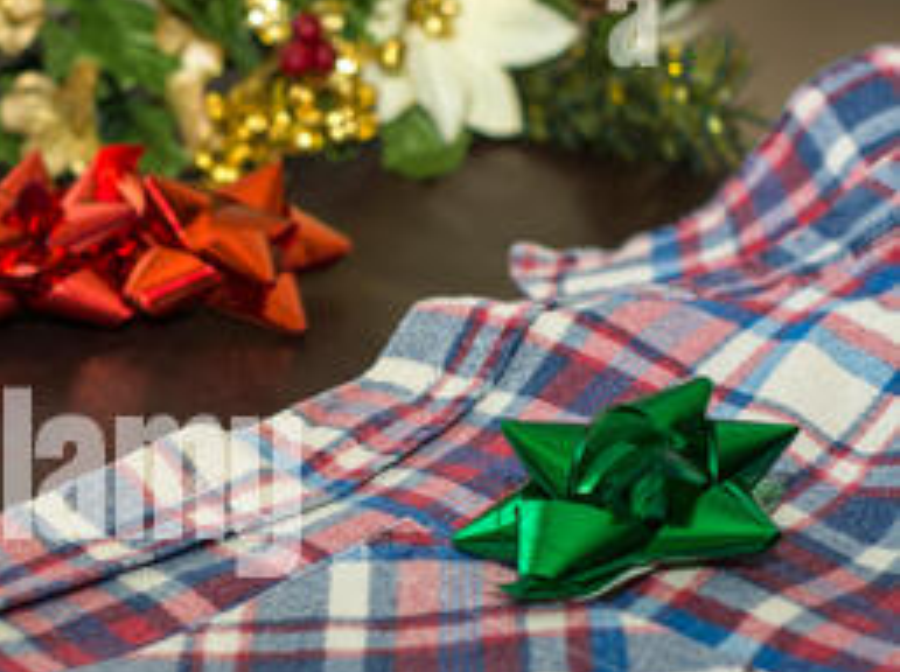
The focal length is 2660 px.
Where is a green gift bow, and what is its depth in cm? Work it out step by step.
Location: (628, 495)
Opposite edges: (457, 547), (793, 439)
Size in pixels = sqrt((793 - 457)**2 + (547 - 439)**2) = 353 px
Physical size ~ 8.4 cm
Depth = focal length * physical size / size in pixels = 2660 * 8.4 / 353 = 63.3 cm
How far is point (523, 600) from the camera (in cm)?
63.0
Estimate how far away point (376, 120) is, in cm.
91.3
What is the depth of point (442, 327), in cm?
72.2
